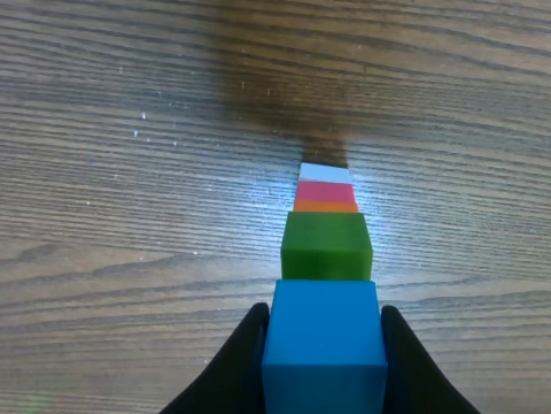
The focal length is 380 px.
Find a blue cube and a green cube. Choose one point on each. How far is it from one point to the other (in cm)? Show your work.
Blue cube: at (325, 362), depth ≈ 7.8 cm
Green cube: at (327, 246), depth ≈ 11.5 cm
Gap in the image plane ≈ 2.1 cm
Depth gap = 11.5 - 7.8 = 3.7 cm
Distance = √(gap in the image plane² + depth gap²) = √(2.1² + 3.7²) = 4.3 cm
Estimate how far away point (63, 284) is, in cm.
22.9
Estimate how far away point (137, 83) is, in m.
0.186
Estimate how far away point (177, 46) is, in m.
0.180
